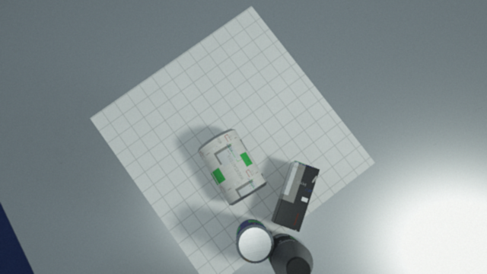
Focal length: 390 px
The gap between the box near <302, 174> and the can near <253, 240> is 1.4 cm.
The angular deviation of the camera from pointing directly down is 8 deg.
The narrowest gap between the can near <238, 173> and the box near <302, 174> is 3.0 cm.
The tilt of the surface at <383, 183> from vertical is 90 deg.
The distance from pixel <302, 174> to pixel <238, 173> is 10.6 cm.
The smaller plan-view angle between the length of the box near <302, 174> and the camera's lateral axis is 70 deg.
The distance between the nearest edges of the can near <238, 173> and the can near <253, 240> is 3.4 cm.
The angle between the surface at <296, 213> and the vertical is 90 deg.
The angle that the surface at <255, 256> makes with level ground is 2 deg.
